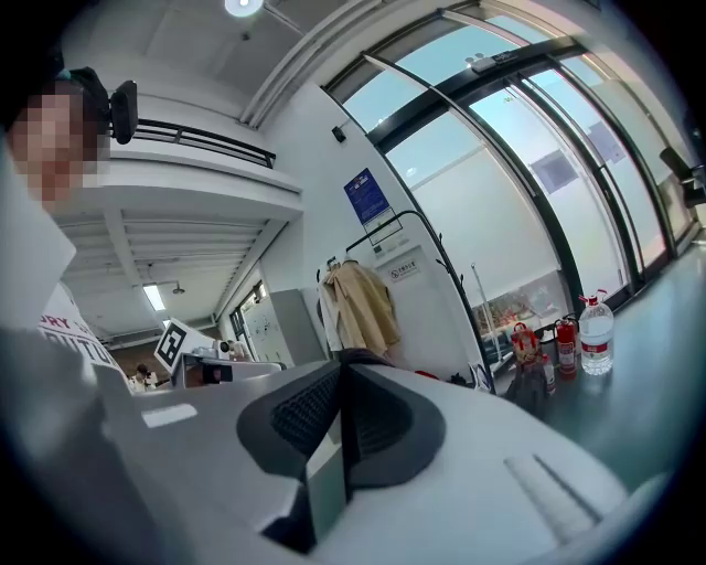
[request] Do you think pixel 231,244 or pixel 250,171 is closer to the camera?
[reply] Pixel 250,171.
[request] Do you think pixel 453,182 or pixel 258,243 is closer to the camera?
[reply] Pixel 453,182.
[request] From the camera, how far is pixel 490,209?
[reply] 1.15 m.
